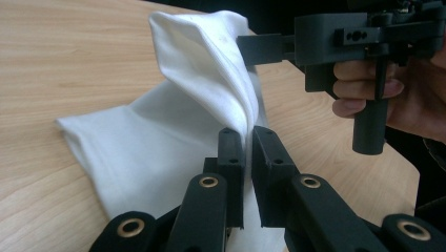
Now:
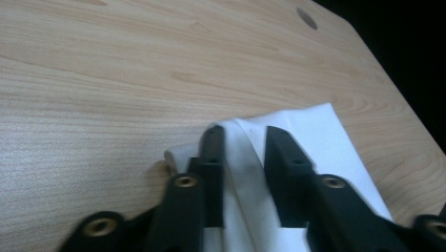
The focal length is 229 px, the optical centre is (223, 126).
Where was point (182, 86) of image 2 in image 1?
[68, 90]
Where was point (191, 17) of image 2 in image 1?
[73, 47]
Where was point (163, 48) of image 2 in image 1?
[50, 71]
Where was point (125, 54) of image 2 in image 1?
[19, 79]
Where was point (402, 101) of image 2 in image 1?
[287, 65]
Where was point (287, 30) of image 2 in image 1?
hidden
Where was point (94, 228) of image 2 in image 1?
on the gripper
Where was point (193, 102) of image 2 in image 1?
[78, 98]
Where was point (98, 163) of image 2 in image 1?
[9, 138]
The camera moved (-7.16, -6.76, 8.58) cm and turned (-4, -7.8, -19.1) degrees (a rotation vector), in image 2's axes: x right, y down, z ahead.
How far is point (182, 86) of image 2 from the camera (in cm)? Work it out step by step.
In image 1: (68, 90)
Lens distortion: small
With the camera's turn undone = (68, 90) rotated by (4, 7.8, 19.1) degrees = (128, 35)
Parallax in x = 128 - 182 = -54 px
Pixels from centre = 128 - 223 = -95 px
Depth = (focal length × move right - pixels from centre × move ahead) / parallax = (229 × (-7.16) - (-95) × 8.58) / (-54) = (-1639.64 - (-815.1)) / (-54) = -824.54 / (-54) = 15.3 cm
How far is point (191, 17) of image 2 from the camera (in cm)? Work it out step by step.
In image 1: (73, 47)
Lens distortion: small
With the camera's turn undone = (73, 47) rotated by (4, 7.8, 19.1) degrees = (144, -4)
Parallax in x = 144 - 191 = -47 px
Pixels from centre = 144 - 223 = -79 px
Depth = (focal length × move right - pixels from centre × move ahead) / parallax = (229 × (-7.16) - (-79) × 8.58) / (-47) = (-1639.64 - (-677.82)) / (-47) = -961.82 / (-47) = 20.5 cm
